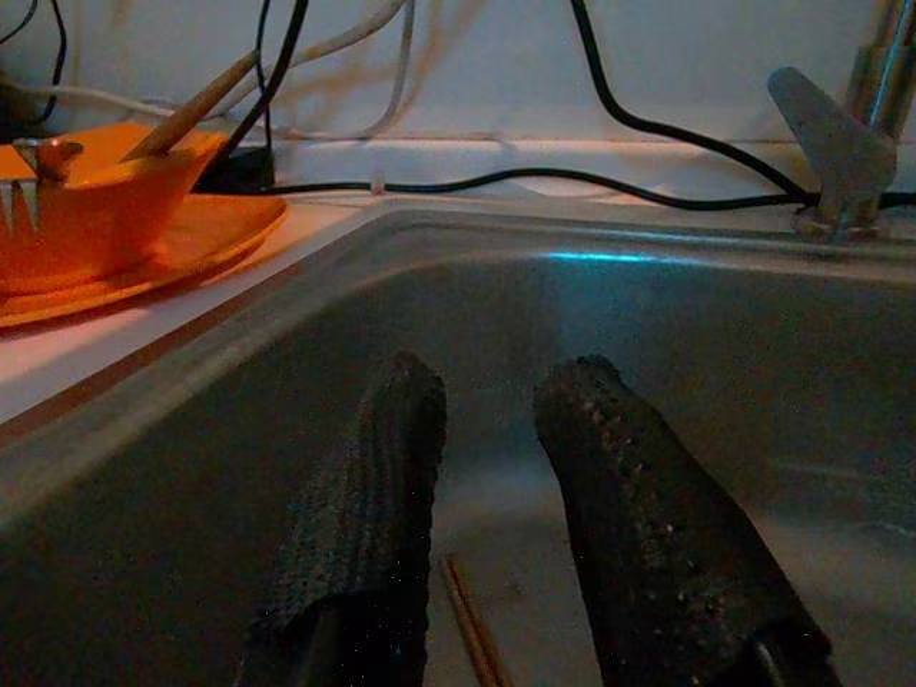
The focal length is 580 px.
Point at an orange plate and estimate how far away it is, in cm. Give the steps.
Position in the image: (211, 229)
Edges: (27, 323), (269, 198)
Apparent span = sqrt((269 - 27)**2 + (323 - 198)**2) = 272 px
Actual span ~ 13.7 cm
Distance = focal length * actual span / apparent span = 580 * 13.7 / 272 = 29.2 cm
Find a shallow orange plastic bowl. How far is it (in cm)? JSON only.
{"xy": [103, 221], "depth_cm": 25.1}
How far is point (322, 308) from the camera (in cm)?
26.6
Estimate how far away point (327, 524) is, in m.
0.064
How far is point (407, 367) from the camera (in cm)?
10.0
